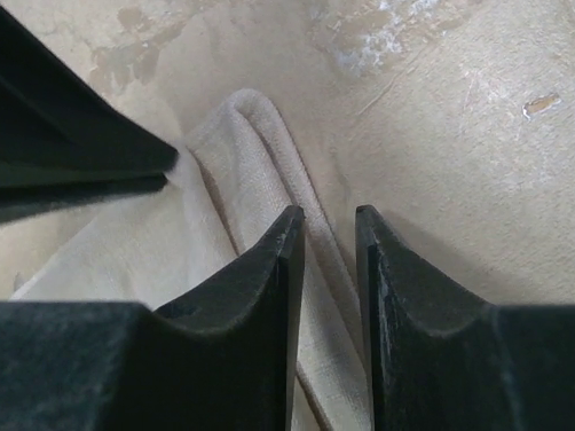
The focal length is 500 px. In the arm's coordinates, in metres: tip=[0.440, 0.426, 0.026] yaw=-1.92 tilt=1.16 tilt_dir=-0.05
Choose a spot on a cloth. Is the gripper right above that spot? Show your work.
Cloth: at (159, 241)
Going straight down, the gripper lands at: (348, 216)
Gap right in the picture ~ -0.092 m
Gap up in the picture ~ -0.007 m
Picture right, in the arm's axes = (cos(yaw), sin(yaw)) = (cos(-1.92), sin(-1.92)) = (-0.342, -0.940)
Picture up, in the arm's axes = (-sin(yaw), cos(yaw)) = (0.940, -0.342)
Move = gap right * picture right + gap up * picture up = -0.092 * (-0.342, -0.940) + (-0.007) * (0.940, -0.342) = (0.025, 0.089) m
New position = tip + move = (0.440, 0.426) + (0.025, 0.089) = (0.465, 0.515) m
Distance to move = sqrt(0.025**2 + 0.089**2) = 0.092 m
Lined up (within 0.02 m)? 0.092 >= 0.02, so no
